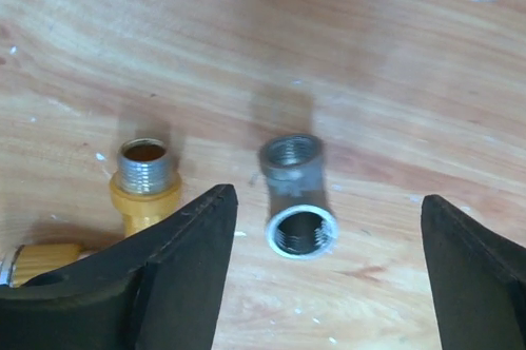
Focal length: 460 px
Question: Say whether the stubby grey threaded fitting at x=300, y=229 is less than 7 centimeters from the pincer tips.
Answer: yes

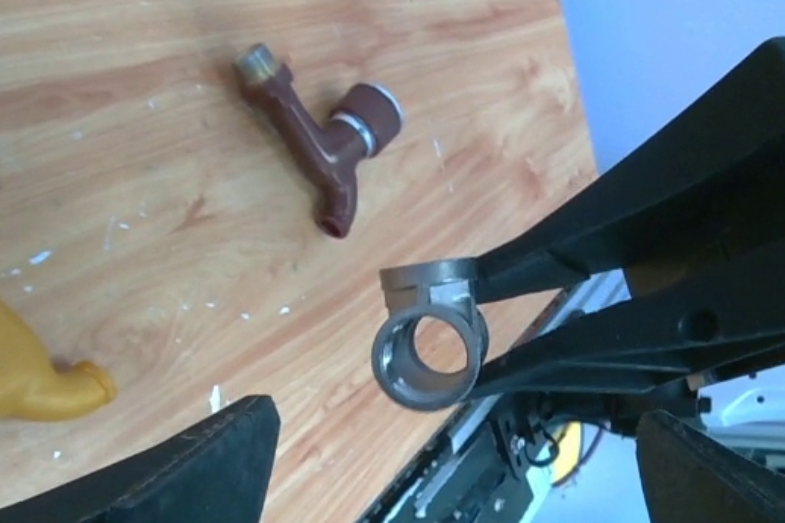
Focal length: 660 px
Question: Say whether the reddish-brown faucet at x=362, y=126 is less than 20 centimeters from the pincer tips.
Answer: no

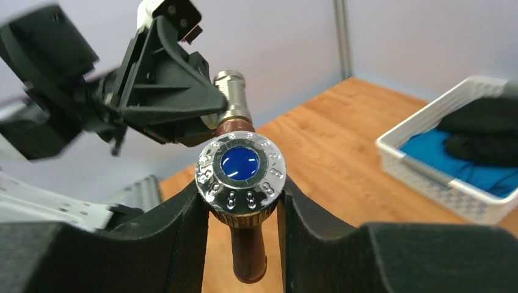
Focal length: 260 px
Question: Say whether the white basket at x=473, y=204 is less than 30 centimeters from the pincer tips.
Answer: no

